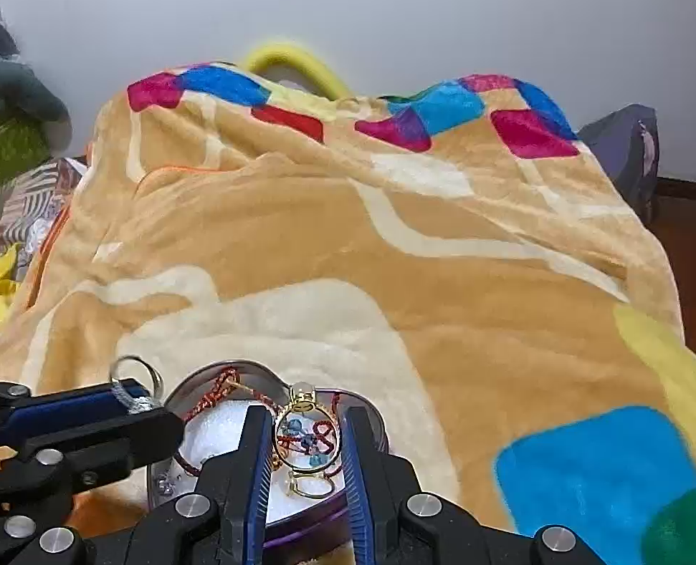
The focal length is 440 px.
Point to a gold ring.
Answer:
(305,419)

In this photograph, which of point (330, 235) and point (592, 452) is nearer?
point (592, 452)

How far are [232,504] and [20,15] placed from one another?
1938 millimetres

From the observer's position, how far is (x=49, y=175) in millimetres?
911

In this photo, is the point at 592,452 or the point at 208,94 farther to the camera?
the point at 208,94

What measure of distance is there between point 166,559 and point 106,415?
8.9 cm

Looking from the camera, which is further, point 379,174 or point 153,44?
point 153,44

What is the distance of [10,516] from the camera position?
0.228 ft

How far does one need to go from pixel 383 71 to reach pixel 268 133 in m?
0.939

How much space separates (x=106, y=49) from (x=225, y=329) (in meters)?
1.543

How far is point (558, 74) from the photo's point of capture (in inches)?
47.85

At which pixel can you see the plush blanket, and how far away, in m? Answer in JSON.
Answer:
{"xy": [385, 268], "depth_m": 0.274}

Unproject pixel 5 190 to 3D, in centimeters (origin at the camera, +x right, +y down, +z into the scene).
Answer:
(-94.8, -28.3, 95.4)

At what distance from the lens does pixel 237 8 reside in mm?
1183

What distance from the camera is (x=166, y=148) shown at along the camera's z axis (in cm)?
53.8

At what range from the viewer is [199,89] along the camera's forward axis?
1.911 feet

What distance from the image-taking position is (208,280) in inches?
11.03

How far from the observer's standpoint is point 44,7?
1119 millimetres

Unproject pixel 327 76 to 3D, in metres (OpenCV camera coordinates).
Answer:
(-0.050, -0.652, 1.299)
